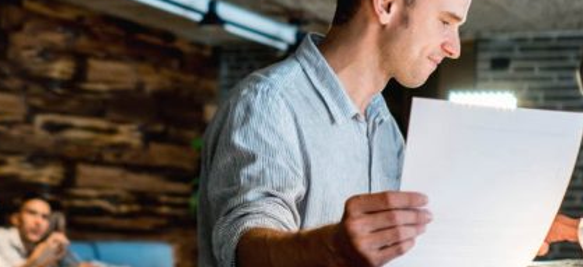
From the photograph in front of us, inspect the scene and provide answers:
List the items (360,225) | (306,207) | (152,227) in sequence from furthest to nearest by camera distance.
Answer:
(152,227) > (306,207) > (360,225)

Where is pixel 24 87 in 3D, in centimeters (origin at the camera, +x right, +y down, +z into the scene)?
(-174, -30, 755)

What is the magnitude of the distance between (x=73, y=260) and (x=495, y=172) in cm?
503

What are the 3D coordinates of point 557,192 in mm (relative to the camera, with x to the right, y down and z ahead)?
(333, 73, 1485)

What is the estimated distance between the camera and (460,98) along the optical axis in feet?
29.2

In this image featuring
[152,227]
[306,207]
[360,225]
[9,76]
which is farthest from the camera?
[152,227]

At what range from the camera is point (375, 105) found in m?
2.14

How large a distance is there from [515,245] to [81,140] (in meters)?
6.77

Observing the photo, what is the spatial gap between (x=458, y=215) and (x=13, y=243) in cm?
486

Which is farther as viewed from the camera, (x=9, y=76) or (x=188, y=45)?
(x=188, y=45)

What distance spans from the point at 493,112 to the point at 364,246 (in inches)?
9.1

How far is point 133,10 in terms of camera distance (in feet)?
26.4

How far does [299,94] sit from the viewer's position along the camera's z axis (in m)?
1.95

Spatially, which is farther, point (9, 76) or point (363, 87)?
point (9, 76)

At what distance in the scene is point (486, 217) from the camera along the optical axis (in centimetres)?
145

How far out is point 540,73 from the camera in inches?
341

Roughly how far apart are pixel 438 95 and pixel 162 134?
6.92 feet

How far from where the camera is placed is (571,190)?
8.55m

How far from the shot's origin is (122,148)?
8406 mm

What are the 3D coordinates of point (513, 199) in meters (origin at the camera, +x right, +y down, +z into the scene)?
(0.28, 0.08, 1.47)

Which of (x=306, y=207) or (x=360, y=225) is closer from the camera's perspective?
(x=360, y=225)

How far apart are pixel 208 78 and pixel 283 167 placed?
7.65 metres

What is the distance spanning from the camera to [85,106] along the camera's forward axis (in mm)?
8082
